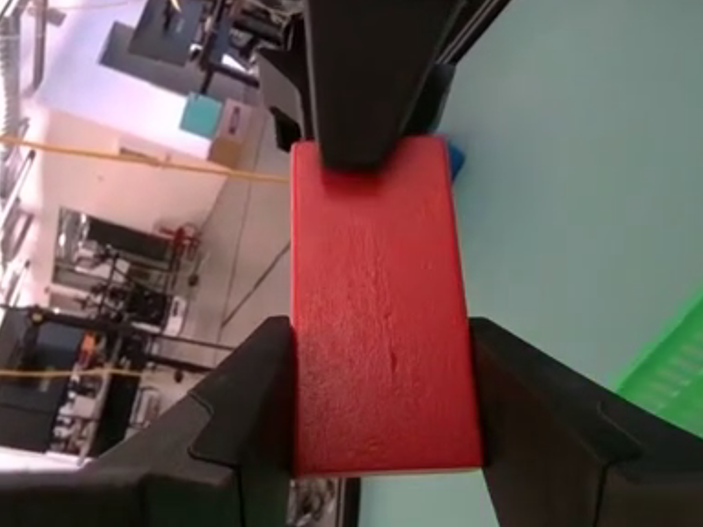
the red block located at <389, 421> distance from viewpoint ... 3.6 inches
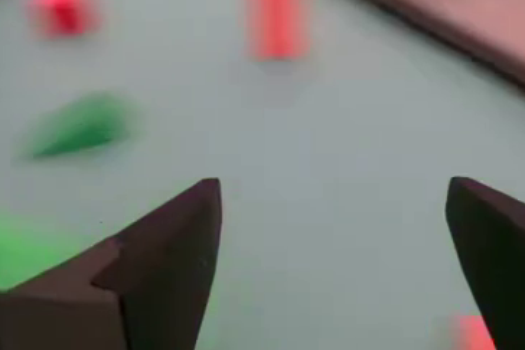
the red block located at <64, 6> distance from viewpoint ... 14.8 inches
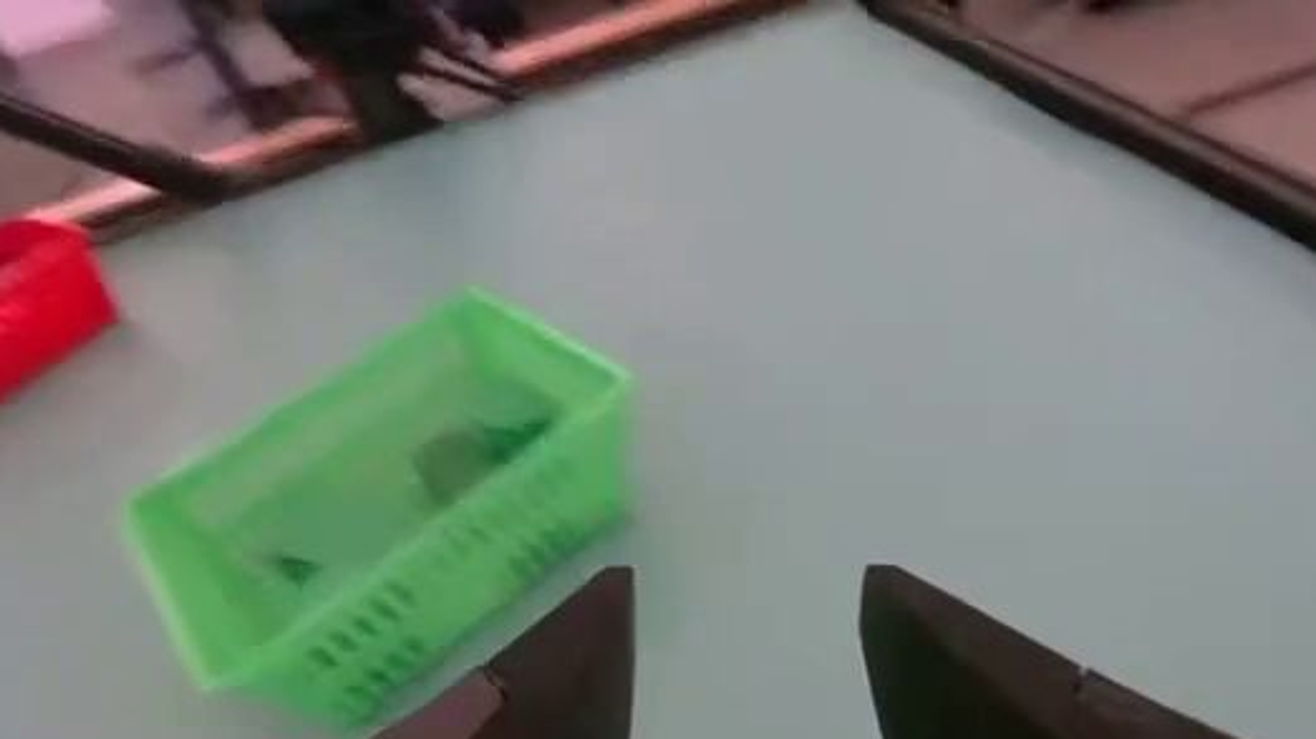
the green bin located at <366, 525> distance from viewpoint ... 12.0 inches
